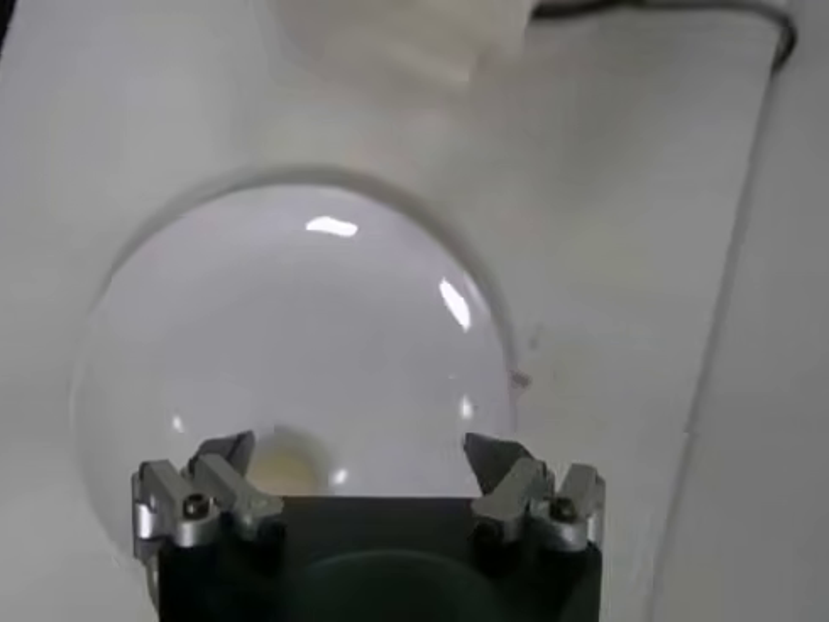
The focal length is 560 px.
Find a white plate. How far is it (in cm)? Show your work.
Position in the image: (291, 323)
Endpoints: (73, 388), (494, 319)
Apparent span = sqrt((494 - 73)^2 + (388 - 319)^2) = 427 px
True span ≈ 31.3 cm
Distance from the camera = focal length * true span / apparent span = 560 * 31.3 / 427 = 41.0 cm
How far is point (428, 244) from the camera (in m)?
0.411
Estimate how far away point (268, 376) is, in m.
0.415
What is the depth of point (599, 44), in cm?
45.1
